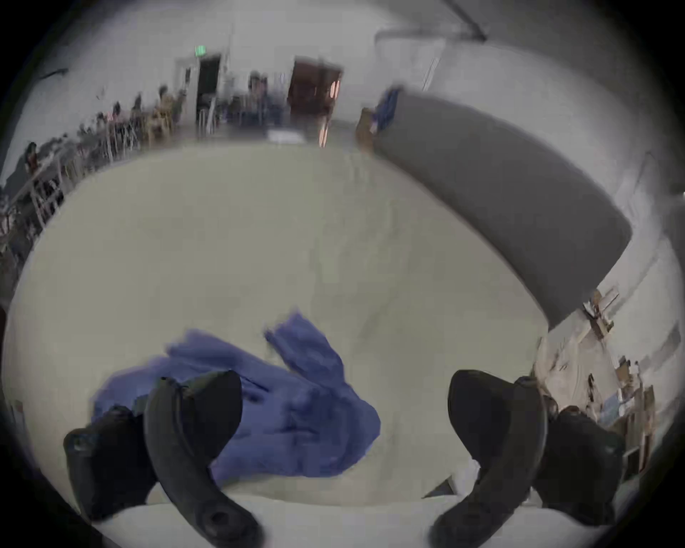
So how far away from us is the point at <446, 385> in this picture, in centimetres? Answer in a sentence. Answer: The point at <446, 385> is at a depth of 29.4 centimetres.
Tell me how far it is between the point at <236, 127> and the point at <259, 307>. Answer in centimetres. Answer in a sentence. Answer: The point at <236, 127> and the point at <259, 307> are 480.6 centimetres apart.
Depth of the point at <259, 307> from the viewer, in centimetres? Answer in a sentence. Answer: From the lens, the point at <259, 307> is about 31.2 centimetres away.
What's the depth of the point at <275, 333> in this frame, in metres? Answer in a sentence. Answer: The camera is separated from the point at <275, 333> by 0.290 metres.
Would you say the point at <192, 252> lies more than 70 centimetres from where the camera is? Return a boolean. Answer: false
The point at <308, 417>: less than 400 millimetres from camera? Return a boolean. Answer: true
